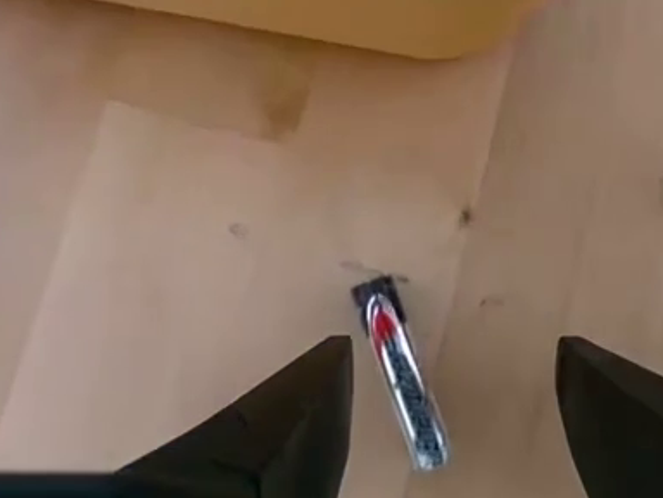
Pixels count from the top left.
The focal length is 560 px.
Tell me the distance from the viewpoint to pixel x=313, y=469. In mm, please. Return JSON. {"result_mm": 80}
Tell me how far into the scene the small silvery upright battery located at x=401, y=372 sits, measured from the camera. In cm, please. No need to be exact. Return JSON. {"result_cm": 12}
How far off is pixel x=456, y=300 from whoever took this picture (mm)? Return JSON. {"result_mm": 128}
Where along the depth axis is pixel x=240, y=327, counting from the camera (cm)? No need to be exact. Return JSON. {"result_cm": 13}
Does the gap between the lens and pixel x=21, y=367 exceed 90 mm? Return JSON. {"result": true}
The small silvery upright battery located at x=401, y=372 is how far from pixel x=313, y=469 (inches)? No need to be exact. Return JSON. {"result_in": 2}
